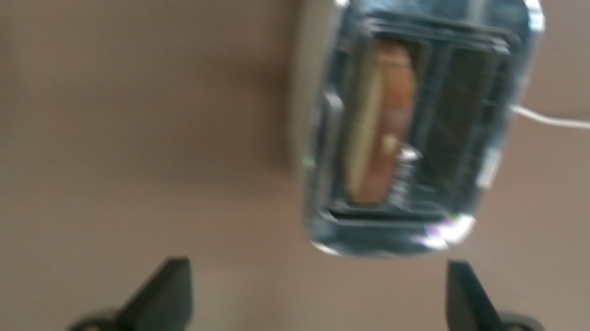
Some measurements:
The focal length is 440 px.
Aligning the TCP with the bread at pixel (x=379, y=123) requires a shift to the right.
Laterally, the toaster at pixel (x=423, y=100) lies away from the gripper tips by 6.4 centimetres right.
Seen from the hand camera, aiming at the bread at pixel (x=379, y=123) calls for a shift up.
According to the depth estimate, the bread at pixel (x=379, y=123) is 27.5 centimetres from the camera.
